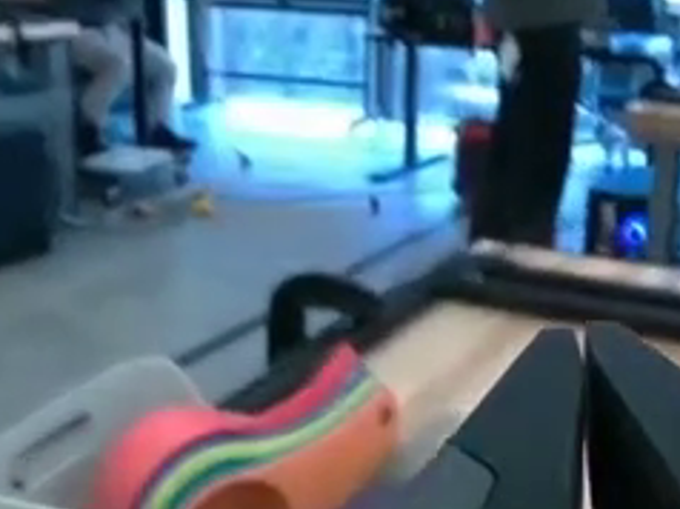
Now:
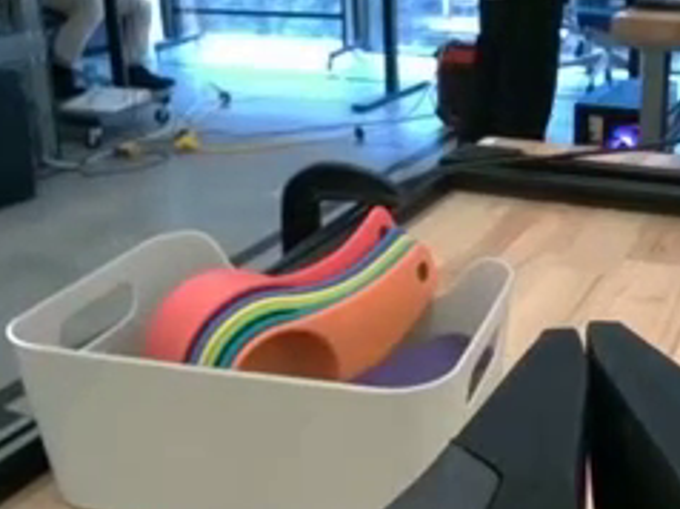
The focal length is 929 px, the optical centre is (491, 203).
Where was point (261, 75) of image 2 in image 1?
[282, 140]
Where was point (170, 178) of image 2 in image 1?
[183, 240]
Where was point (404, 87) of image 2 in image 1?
[422, 158]
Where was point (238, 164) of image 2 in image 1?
[251, 229]
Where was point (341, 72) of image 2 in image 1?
[361, 141]
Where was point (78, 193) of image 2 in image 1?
[92, 250]
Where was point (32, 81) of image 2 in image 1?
[56, 138]
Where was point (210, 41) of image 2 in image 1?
[234, 103]
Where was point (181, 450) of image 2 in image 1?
out of view
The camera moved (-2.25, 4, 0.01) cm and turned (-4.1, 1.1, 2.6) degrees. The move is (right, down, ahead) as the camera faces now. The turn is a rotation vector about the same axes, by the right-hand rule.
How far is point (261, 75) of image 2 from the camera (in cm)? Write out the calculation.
In image 1: (282, 140)
Lens distortion: small
Without the rotation = (282, 140) rotated by (4.1, -1.1, -2.6) degrees = (257, 82)
Disparity in y = 82 - 75 = 7 px, too small to triangulate
Depth: about 544.1 cm
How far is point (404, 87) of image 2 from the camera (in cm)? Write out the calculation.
In image 1: (422, 158)
Lens distortion: small
Without the rotation = (422, 158) rotated by (4.1, -1.1, -2.6) degrees = (400, 95)
Disparity in y = 95 - 87 = 8 px, too small to triangulate
Depth: about 510.5 cm
